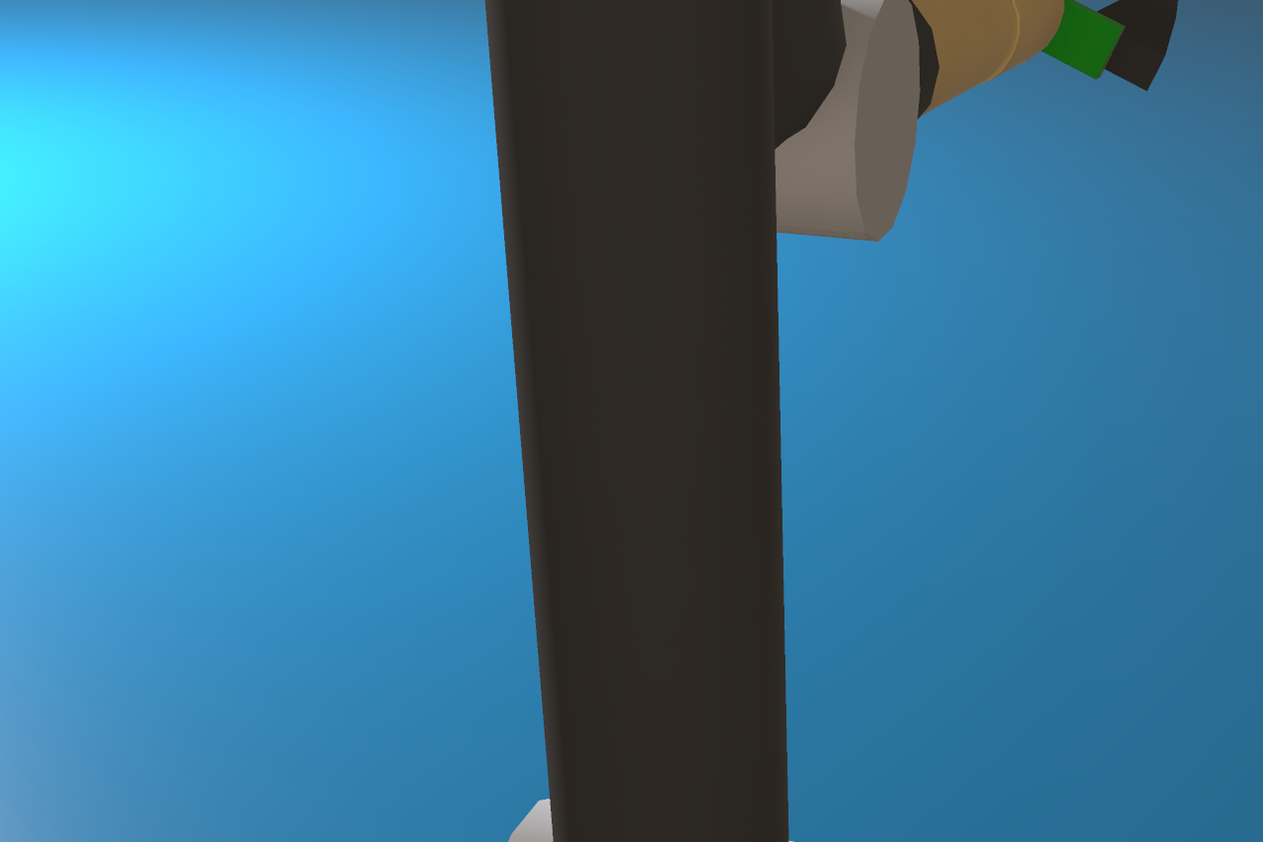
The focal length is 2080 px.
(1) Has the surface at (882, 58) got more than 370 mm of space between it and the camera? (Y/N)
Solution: Y
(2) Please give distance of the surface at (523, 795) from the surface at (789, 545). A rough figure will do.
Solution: 252 mm
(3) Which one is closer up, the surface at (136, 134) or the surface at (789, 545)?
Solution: the surface at (789, 545)
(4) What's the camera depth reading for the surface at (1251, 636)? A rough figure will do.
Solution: 882 mm
